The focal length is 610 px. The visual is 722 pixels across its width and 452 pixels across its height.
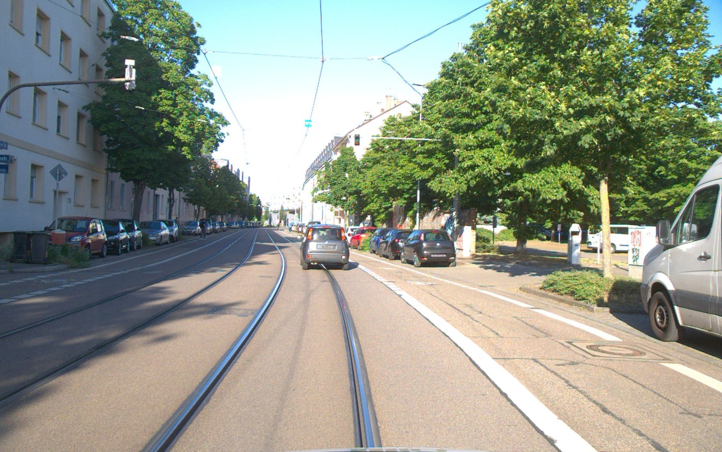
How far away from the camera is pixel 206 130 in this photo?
110 ft

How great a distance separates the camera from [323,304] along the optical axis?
38.7 feet

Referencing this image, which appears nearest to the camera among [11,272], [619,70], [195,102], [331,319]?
[331,319]

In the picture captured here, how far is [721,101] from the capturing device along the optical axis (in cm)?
1185

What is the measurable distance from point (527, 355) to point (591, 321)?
3.72 metres

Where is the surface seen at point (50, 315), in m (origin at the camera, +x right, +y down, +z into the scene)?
(-4.95, 1.39, 9.51)

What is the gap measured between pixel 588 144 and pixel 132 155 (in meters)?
27.1

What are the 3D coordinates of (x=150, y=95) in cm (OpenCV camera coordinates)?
(-1174, -657, 3300)

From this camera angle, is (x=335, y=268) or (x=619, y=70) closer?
(x=619, y=70)

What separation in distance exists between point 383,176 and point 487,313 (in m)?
30.5

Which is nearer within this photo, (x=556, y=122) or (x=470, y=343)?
(x=470, y=343)

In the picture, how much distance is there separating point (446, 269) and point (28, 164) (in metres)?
17.7

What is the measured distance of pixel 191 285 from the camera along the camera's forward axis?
14.6 m

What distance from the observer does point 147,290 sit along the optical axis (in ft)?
43.8

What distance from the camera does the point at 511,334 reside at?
28.5 ft

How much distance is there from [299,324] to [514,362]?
152 inches

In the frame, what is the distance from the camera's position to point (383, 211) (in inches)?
2041

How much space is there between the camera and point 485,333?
8.67 m

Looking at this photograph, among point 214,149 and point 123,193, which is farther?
point 123,193

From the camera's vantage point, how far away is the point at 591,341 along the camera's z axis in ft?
27.4

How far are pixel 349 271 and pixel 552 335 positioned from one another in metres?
12.3

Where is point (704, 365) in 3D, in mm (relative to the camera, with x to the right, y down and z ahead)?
(3949, 1593, 7112)

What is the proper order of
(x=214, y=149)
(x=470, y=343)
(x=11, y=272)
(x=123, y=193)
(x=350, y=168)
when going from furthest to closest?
(x=350, y=168), (x=123, y=193), (x=214, y=149), (x=11, y=272), (x=470, y=343)
